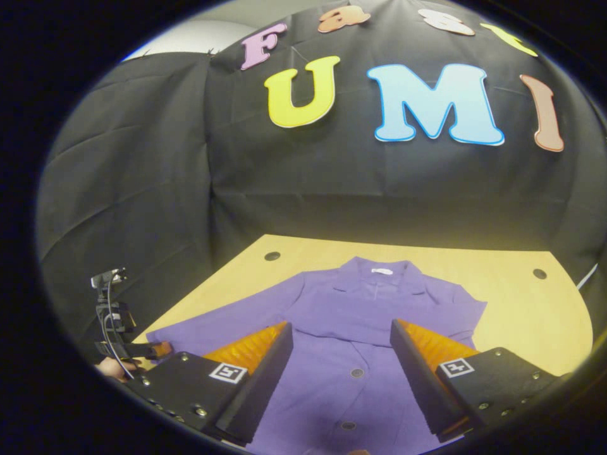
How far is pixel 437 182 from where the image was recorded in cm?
44.6

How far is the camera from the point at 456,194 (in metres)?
0.429

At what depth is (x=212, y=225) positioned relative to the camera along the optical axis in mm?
1024

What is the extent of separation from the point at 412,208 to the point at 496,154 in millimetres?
318

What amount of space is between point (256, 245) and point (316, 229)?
0.238 m

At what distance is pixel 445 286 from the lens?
35.6 centimetres

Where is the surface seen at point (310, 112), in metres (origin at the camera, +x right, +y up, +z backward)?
(0.004, 0.414, -0.554)

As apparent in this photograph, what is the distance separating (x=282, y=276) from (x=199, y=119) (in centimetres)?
94.9

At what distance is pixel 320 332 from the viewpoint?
0.321 metres

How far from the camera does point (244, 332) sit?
1.156 ft

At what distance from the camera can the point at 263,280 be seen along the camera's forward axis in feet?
1.771

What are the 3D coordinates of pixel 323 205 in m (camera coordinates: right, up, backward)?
(0.064, 0.082, -0.663)

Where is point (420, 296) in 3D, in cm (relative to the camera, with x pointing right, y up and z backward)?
(25.0, -17.1, -36.4)

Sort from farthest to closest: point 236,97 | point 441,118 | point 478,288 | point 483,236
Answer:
point 236,97, point 483,236, point 441,118, point 478,288

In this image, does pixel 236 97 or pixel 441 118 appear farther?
pixel 236 97

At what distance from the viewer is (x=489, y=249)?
431 millimetres

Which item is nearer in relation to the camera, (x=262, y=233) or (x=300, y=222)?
(x=300, y=222)

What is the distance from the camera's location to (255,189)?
790mm

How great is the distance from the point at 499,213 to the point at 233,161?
0.995 m

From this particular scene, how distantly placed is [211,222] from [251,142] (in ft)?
1.745

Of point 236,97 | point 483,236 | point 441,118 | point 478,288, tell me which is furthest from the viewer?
point 236,97

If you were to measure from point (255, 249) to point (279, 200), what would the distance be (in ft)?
0.737

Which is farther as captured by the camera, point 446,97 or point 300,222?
point 300,222
